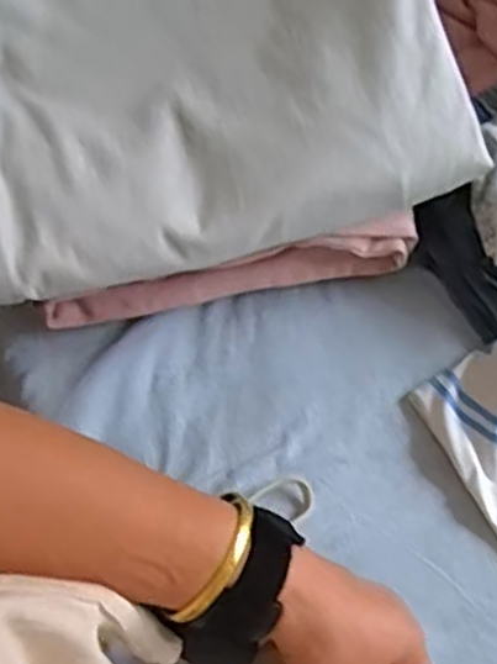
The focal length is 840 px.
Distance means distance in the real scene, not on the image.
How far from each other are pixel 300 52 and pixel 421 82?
7.3cm

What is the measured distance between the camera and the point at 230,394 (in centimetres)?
55.1

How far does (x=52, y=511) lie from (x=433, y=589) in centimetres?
26.9

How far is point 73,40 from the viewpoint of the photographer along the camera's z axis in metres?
0.55

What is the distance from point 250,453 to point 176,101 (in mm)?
215

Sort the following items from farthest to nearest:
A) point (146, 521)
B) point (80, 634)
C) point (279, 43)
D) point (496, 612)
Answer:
point (279, 43), point (496, 612), point (146, 521), point (80, 634)

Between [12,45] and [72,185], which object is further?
[12,45]

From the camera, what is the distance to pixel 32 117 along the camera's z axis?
1.723 feet

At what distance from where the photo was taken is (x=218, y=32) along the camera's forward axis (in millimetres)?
542

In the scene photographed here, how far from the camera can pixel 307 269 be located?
1.868 ft

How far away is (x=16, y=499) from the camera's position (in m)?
0.31

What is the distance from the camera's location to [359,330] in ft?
1.85

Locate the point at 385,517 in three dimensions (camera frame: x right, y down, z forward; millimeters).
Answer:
(86, 116, 515)

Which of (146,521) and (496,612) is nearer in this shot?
(146,521)

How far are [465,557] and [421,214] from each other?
8.75 inches

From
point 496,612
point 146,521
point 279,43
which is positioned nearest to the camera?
point 146,521

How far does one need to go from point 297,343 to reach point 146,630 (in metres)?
0.24

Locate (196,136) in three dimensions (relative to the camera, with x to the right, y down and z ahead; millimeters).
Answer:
(-29, -112, 522)

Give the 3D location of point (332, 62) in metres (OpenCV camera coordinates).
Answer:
(0.050, -0.153, 0.515)

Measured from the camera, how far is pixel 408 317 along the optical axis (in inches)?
22.24

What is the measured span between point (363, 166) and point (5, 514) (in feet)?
0.97

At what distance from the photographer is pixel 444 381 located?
537 millimetres
